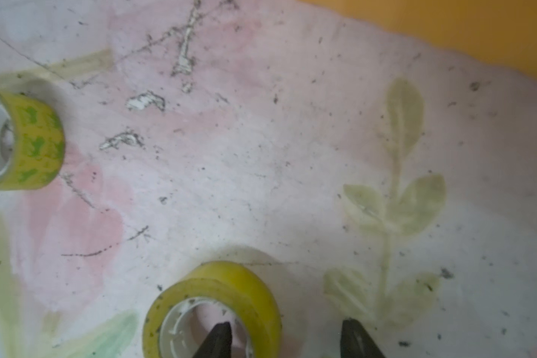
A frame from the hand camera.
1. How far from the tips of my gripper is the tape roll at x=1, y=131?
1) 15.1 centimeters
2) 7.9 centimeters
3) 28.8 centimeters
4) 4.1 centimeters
1
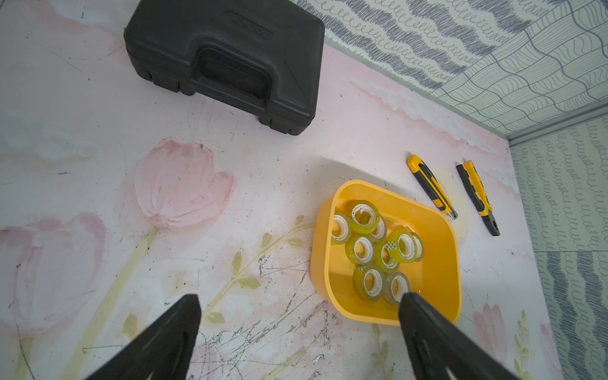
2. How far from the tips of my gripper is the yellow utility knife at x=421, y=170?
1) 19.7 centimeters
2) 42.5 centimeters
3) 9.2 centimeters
2
